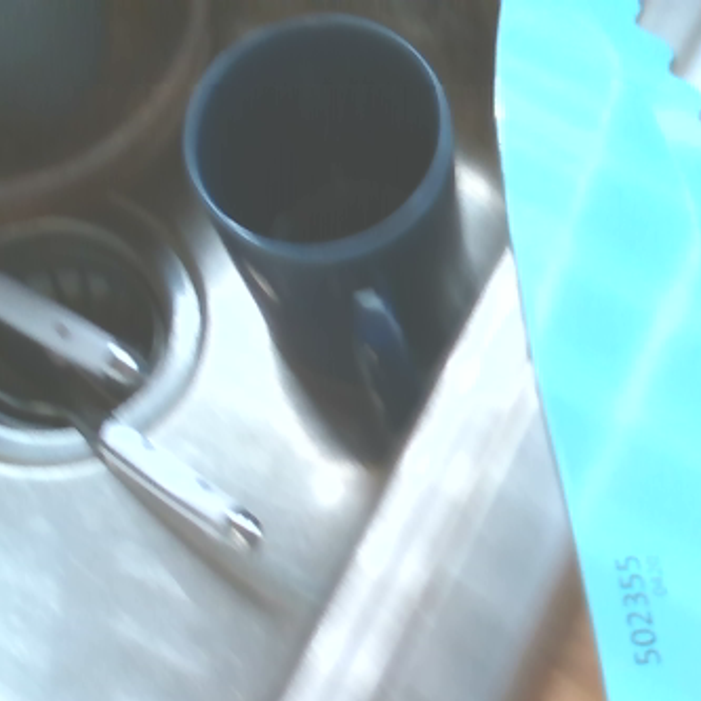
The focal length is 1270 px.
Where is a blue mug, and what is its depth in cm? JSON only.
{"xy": [321, 125], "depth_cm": 49.2}
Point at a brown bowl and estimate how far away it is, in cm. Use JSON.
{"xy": [26, 169], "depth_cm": 50.6}
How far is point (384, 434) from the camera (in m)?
0.501
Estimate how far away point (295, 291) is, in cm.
44.1
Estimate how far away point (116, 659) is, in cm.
47.6
